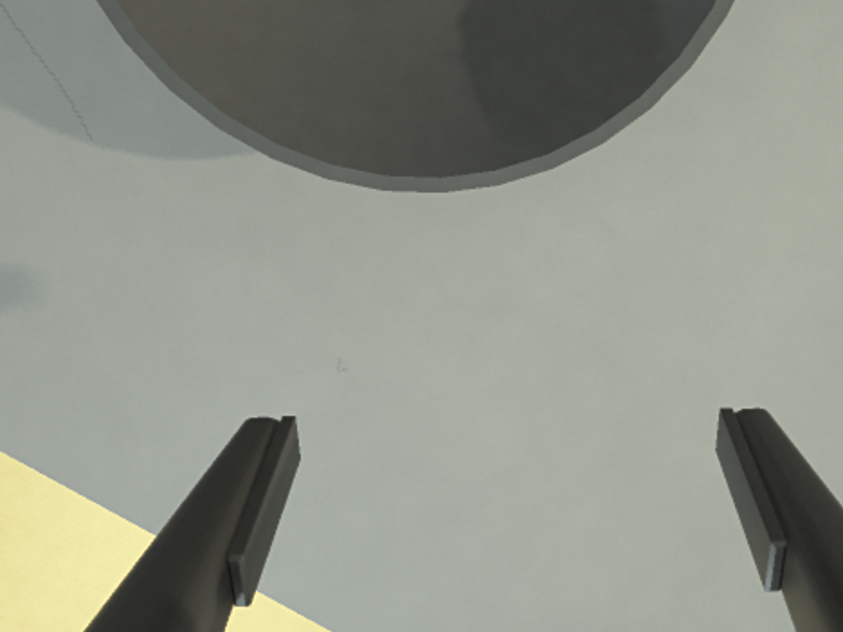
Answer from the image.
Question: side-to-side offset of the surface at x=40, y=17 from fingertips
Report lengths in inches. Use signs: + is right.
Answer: -3.7

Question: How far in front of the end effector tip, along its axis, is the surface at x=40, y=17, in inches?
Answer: 3.1

